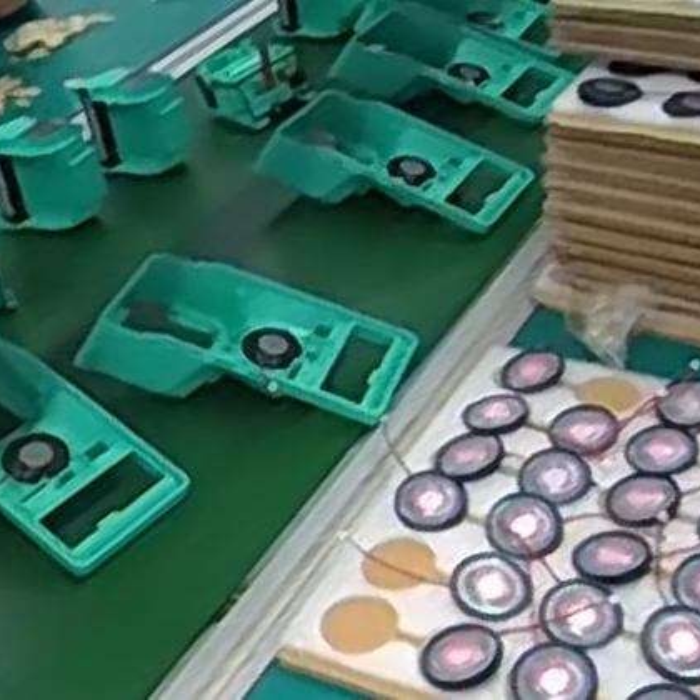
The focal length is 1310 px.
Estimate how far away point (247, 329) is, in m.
0.743
